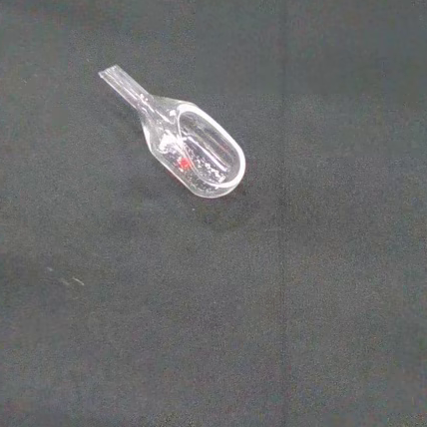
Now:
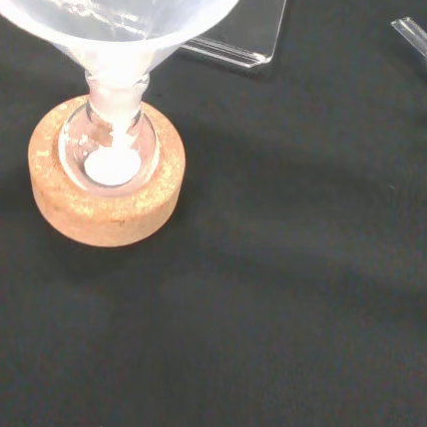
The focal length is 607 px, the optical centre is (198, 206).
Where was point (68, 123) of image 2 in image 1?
out of view
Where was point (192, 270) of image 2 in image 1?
out of view
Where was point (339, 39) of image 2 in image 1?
[33, 97]
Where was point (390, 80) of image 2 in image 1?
[95, 141]
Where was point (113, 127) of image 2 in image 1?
out of view
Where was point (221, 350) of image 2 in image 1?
out of view
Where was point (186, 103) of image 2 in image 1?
out of view
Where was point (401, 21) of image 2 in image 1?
[109, 70]
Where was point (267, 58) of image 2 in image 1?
out of view
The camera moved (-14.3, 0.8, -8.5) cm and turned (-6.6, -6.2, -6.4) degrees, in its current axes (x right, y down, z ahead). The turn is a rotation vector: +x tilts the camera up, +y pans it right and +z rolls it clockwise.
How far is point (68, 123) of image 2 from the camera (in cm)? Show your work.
Same point in image 1: out of view, so can't triangulate
Depth by eye: about 29.8 cm
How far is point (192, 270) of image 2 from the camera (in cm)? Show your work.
Same point in image 1: out of view, so can't triangulate
Depth by eye: about 31.7 cm
